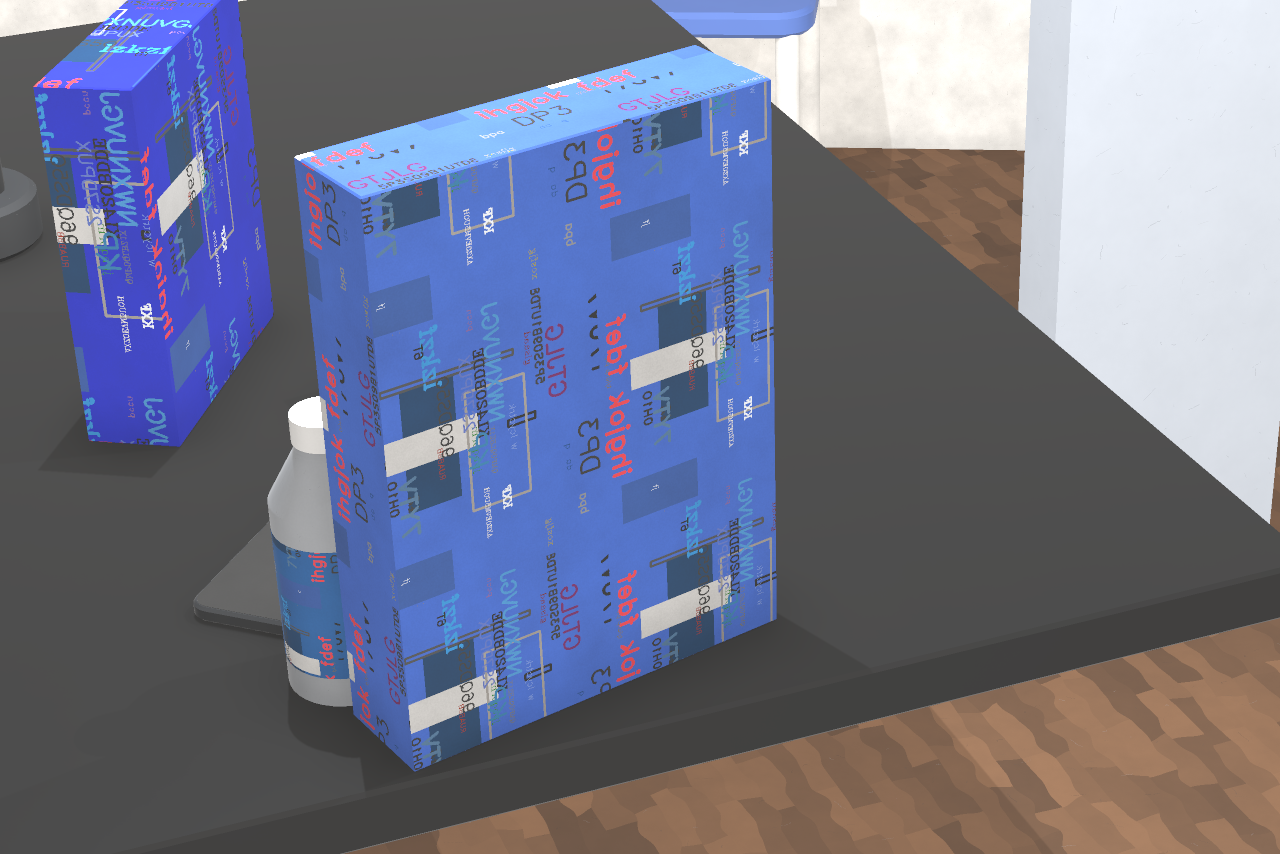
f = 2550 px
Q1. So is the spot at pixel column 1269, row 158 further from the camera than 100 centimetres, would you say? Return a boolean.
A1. True

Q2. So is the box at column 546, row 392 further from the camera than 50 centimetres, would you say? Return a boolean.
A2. True

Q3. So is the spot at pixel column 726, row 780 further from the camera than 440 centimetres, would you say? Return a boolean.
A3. False

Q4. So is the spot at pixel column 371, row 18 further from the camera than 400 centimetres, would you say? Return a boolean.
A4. False

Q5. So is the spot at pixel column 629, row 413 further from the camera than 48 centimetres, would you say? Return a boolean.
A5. True

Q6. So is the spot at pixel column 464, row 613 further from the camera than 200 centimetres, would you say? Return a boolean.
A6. False

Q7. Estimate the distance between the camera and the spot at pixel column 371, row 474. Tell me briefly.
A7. About 105.8 centimetres from the camera.

